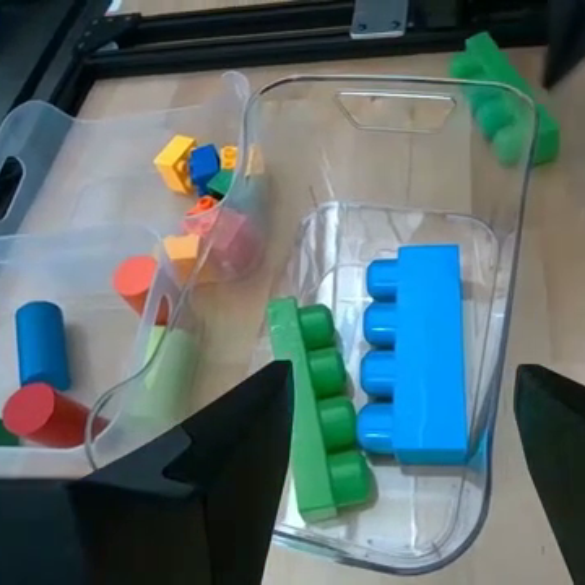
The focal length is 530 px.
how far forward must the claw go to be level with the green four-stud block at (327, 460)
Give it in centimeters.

13.4

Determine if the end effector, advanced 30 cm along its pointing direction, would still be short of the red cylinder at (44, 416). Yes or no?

no

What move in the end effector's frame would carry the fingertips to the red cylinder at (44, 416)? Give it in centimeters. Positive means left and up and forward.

[17.3, -10.2, 14.7]

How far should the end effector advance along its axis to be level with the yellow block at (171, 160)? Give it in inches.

12.8

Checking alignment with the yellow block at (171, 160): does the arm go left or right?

left

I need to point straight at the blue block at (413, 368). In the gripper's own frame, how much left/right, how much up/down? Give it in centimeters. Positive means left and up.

[-2.7, -8.0]

